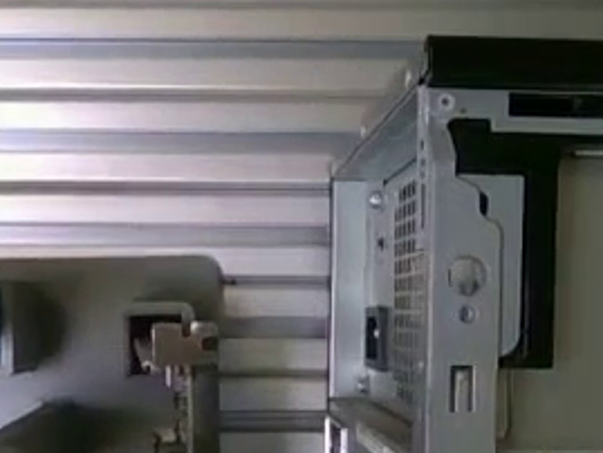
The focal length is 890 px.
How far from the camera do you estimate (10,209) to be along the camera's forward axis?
371 millimetres

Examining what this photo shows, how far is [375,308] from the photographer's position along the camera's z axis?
1.110 feet

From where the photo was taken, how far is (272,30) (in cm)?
38.9

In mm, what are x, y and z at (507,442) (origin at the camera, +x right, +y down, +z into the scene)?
(52, 55, 225)

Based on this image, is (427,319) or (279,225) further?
(279,225)

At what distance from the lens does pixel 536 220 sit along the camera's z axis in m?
0.22

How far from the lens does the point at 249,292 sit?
37.8cm

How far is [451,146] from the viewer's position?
21.8 cm

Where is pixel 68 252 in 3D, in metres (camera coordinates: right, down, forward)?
(-0.099, 0.011, 0.372)

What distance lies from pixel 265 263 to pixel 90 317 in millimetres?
77

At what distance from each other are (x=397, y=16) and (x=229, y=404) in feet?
0.59

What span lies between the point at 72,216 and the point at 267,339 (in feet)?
0.32

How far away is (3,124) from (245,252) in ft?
0.38

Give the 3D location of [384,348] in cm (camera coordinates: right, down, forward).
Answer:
(3.0, 4.6, 33.1)

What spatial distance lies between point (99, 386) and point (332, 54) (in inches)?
6.77

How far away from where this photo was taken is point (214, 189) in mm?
380

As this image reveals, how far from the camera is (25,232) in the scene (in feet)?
1.22

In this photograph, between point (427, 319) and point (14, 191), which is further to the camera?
point (14, 191)

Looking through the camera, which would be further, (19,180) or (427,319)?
(19,180)

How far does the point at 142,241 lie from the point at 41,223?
1.72 inches

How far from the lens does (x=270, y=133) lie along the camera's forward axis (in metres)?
0.39
